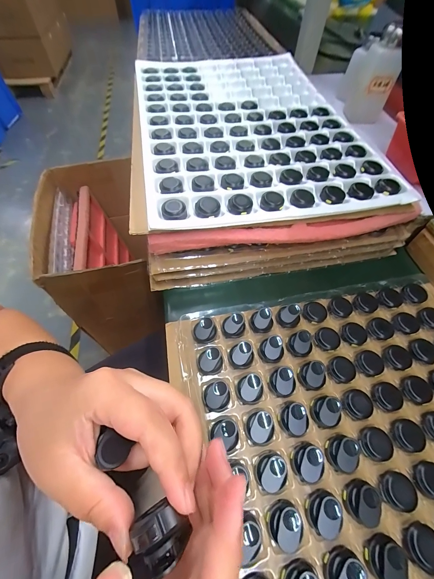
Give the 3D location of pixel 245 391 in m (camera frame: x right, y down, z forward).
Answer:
(0.030, 0.106, 0.257)

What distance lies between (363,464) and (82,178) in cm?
92.2

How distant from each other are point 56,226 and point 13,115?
2.095 meters

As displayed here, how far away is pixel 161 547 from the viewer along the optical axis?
0.370 feet

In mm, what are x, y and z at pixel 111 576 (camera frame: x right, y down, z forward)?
(-43, 116, 100)

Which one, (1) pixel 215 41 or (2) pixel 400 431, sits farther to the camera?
(1) pixel 215 41

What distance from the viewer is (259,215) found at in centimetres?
29.9

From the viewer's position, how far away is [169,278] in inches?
13.25

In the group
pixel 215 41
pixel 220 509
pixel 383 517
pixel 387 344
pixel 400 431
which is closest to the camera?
pixel 220 509

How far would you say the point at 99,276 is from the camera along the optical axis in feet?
1.742

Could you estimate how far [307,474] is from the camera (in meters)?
0.223

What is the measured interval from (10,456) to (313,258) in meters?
0.387

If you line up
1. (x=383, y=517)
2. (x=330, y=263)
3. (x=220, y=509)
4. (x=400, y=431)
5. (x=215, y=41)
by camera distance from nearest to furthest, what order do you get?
1. (x=220, y=509)
2. (x=383, y=517)
3. (x=400, y=431)
4. (x=330, y=263)
5. (x=215, y=41)

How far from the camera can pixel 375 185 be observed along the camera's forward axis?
33.7 cm

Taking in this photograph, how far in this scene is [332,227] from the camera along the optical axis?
0.321 m

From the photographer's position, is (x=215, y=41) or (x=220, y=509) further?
(x=215, y=41)

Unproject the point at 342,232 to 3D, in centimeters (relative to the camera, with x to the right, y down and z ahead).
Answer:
(16.5, -7.5, 32.6)

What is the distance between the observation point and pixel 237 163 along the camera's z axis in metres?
0.352

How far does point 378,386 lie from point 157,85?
1.988 feet

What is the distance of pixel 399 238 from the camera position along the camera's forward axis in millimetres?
359

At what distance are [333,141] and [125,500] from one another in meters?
0.494

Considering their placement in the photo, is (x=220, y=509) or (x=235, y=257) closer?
(x=220, y=509)

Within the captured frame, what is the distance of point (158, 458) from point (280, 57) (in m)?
0.737
